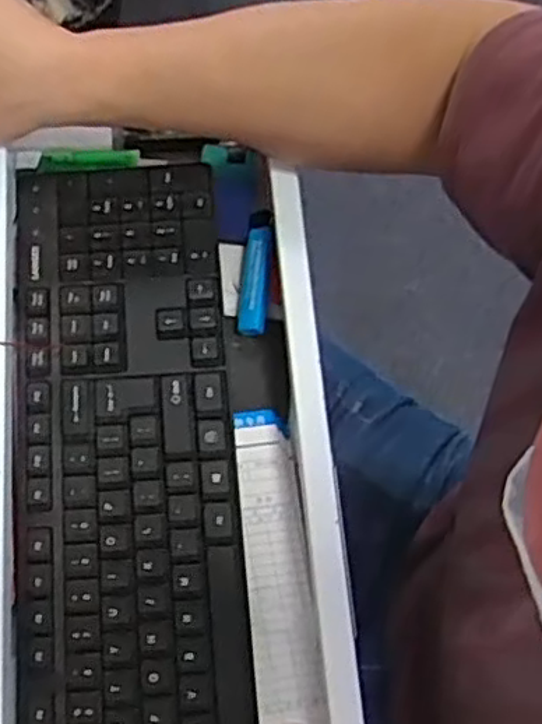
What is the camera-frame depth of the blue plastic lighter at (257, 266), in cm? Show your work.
Edges: (261, 211), (250, 337)
Actual span parallel to the image plane ≈ 7.8 cm
Span in pixels = √((261 − 250)² + (337 − 211)²) = 126 px
Focal length ≈ 810 px
Distance from the camera = focal length × actual span ÷ span in pixels = 810 × 7.8 ÷ 126 = 50.1 cm
